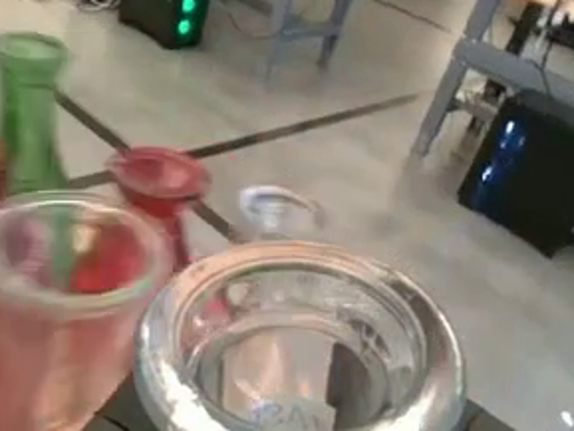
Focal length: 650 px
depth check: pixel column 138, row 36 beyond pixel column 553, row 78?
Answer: Yes
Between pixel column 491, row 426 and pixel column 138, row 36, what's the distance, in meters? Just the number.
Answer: 3.69
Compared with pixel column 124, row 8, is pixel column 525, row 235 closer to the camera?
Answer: Yes
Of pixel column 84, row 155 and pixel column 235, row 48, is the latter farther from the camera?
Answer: Yes
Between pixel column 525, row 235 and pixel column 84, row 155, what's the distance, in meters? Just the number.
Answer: 1.76
